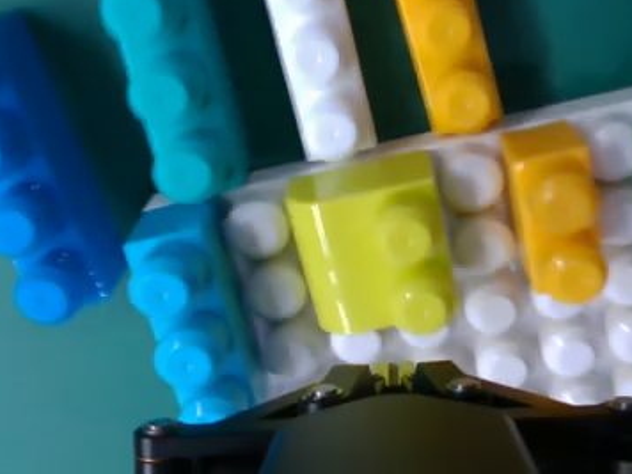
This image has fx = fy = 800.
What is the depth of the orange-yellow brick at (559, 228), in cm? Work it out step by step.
True size ≈ 7.6 cm
Edges: (538, 126), (576, 303)
Size in pixels = sqrt((576 - 538)^2 + (303 - 126)^2) = 181 px
Distance = focal length * true size / size in pixels = 800 * 7.6 / 181 = 33.6 cm
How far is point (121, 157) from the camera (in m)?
0.373
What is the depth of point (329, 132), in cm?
33.7
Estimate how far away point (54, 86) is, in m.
0.361
